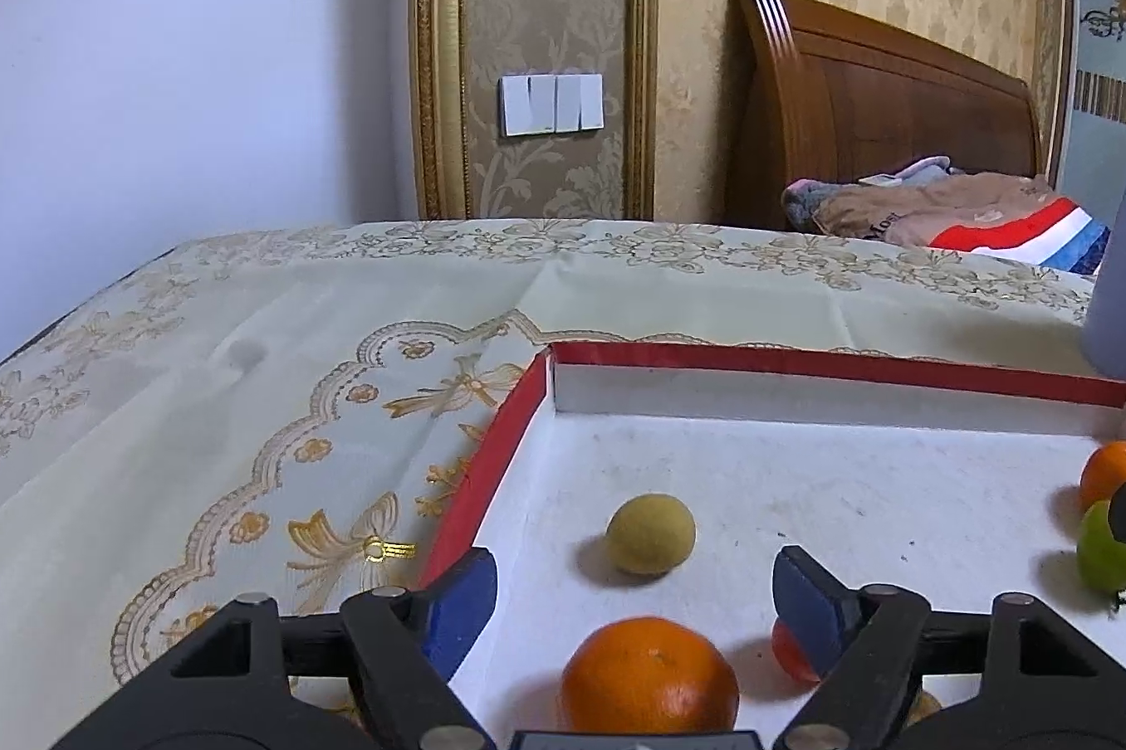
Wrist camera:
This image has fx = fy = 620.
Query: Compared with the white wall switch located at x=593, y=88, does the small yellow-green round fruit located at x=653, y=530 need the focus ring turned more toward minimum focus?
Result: yes
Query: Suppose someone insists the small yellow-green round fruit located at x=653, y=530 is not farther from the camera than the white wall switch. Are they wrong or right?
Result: right
